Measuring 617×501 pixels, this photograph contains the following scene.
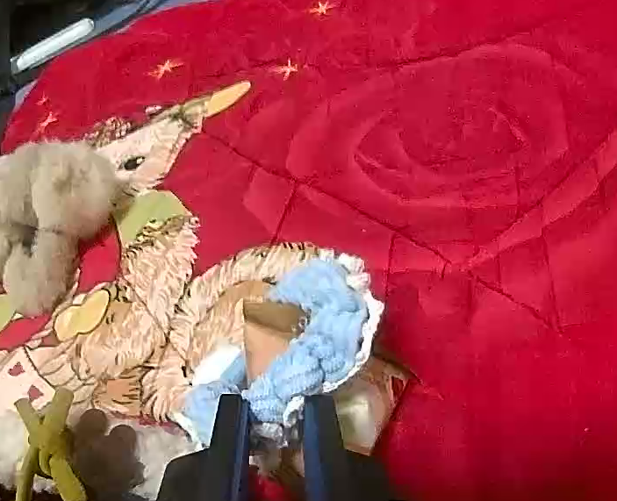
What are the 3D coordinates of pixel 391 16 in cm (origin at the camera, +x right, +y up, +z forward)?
(5.9, 16.3, 34.9)

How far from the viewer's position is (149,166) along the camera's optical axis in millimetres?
309

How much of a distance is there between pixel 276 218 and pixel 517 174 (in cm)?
10.4

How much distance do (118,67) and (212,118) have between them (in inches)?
7.26

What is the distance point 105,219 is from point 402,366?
18.2 centimetres

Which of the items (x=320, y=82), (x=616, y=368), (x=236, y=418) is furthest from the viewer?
(x=320, y=82)

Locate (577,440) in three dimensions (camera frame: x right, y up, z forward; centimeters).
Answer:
(7.4, -5.1, 12.7)

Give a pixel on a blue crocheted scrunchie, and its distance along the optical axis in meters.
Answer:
(321, 326), 0.137 meters

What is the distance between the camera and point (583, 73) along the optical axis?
236 mm

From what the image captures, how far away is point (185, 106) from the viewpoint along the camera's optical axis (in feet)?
1.169

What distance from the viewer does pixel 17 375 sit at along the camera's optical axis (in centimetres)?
21.5

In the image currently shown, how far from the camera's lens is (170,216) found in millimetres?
267

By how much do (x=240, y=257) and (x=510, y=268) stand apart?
10.9 cm

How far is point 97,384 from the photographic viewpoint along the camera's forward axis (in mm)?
199

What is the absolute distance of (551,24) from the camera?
0.277m

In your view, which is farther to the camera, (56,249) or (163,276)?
(56,249)

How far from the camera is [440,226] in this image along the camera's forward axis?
0.660ft

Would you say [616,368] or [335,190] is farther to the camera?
[335,190]
